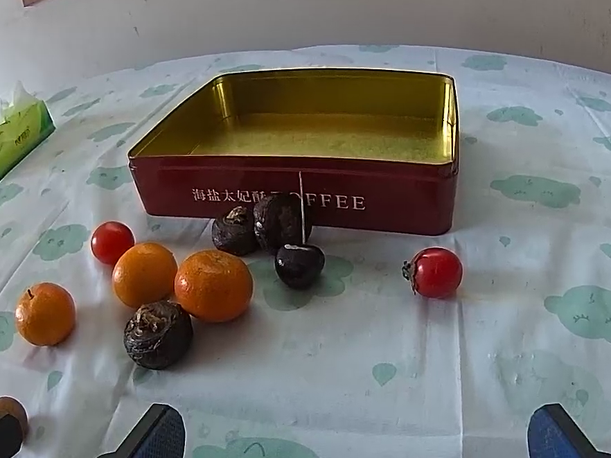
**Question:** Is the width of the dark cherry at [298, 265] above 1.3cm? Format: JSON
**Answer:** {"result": true}

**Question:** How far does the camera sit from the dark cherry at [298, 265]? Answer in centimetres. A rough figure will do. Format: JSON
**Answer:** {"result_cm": 23}

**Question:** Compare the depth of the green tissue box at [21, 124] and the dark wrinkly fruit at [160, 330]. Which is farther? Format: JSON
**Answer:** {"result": "green tissue box"}

